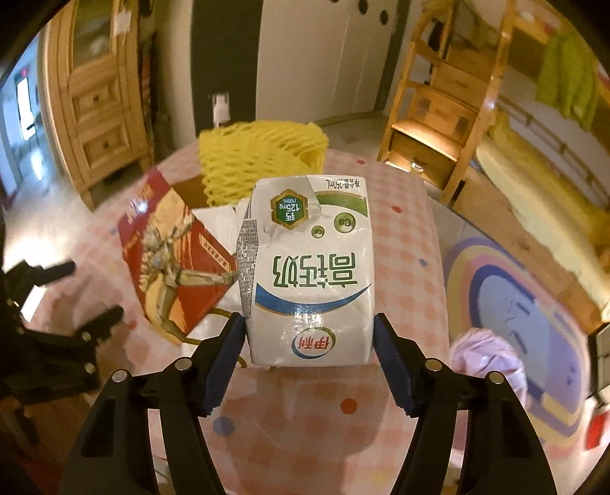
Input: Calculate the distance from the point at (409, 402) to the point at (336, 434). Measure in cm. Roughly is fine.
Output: 10 cm
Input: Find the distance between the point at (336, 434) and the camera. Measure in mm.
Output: 128 mm
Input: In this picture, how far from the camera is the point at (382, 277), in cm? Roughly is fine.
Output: 22 cm
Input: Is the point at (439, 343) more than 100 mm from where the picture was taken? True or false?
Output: true
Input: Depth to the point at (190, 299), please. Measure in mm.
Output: 151 mm
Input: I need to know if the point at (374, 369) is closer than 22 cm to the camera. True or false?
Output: true
